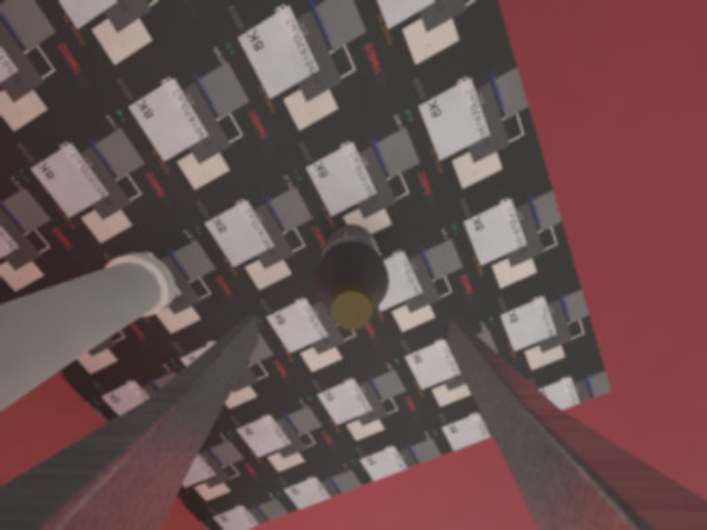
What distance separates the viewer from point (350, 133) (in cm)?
34.6

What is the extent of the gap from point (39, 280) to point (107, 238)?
129 mm

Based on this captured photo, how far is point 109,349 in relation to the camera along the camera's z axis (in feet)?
1.407

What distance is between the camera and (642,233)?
103.8cm

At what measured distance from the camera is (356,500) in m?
1.412

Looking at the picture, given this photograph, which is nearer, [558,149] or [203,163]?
[203,163]

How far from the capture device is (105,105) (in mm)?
335

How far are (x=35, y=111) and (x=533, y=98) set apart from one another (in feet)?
3.926

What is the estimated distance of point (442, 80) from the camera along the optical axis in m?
0.331

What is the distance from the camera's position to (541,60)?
2.883 ft

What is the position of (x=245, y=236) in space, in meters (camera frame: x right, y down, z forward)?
(-0.151, -0.039, 0.381)

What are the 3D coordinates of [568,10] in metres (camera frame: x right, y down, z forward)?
(0.659, -0.782, 0.843)

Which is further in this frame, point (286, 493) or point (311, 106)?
point (286, 493)

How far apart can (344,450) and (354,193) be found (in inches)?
17.45

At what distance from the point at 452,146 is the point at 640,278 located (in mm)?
1264

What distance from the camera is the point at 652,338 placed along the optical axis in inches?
45.80

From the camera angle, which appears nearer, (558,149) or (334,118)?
(334,118)
